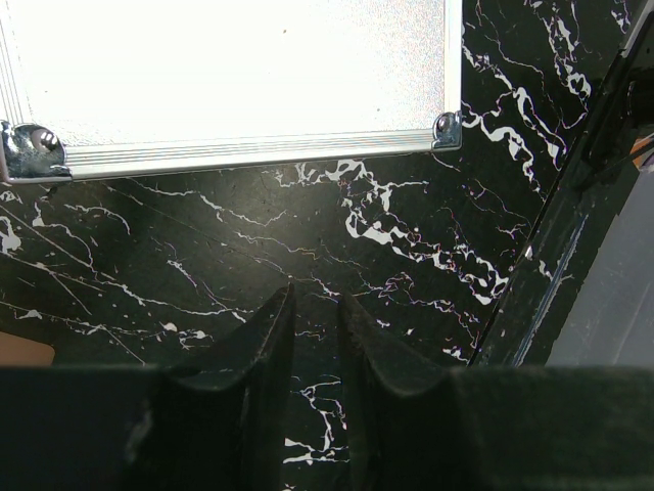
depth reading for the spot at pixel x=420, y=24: 147mm
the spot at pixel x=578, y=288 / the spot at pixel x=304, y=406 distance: 380mm
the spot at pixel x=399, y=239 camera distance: 360mm
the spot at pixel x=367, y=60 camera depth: 140mm
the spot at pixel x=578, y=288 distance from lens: 497mm
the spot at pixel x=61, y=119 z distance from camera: 106mm
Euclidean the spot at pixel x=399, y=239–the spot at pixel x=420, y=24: 229mm
